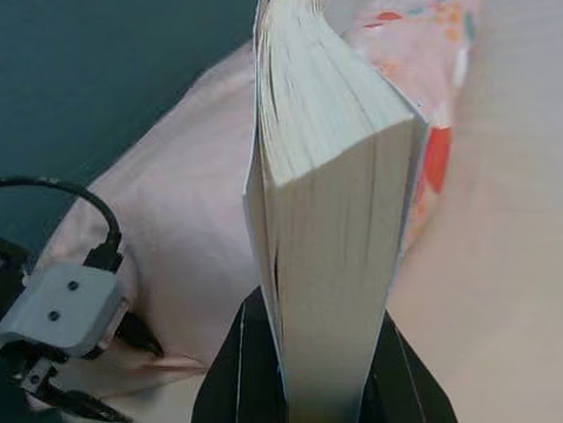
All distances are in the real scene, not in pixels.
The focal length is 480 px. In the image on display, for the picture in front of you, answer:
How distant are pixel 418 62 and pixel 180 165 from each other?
0.791 ft

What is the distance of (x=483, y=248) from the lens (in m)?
0.352

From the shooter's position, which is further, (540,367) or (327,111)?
(540,367)

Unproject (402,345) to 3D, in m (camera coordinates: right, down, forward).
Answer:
(0.019, 0.021, 0.075)

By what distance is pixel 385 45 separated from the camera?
0.463m

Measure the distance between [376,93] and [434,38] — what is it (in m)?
0.473

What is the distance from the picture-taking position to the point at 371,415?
66 mm

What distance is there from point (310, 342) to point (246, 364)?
0.012 metres

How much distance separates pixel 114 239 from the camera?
1.023ft

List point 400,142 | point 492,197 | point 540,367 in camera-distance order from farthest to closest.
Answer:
point 492,197, point 540,367, point 400,142

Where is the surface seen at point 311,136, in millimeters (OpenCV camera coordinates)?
(4, -9, 61)

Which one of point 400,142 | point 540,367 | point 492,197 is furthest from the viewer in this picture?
point 492,197

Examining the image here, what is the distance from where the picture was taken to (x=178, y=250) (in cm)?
31.8

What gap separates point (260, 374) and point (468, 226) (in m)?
0.342

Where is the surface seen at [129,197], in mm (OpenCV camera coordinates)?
(-116, -10, 359)

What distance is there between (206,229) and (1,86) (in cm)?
30.9

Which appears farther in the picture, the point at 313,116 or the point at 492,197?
the point at 492,197

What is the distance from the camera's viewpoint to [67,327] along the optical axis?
0.808 ft

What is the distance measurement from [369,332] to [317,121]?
1.13 inches

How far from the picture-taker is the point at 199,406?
6.5 centimetres

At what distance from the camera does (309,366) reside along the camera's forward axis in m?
0.064

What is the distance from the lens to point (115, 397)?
0.377 metres

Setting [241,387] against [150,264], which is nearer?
[241,387]
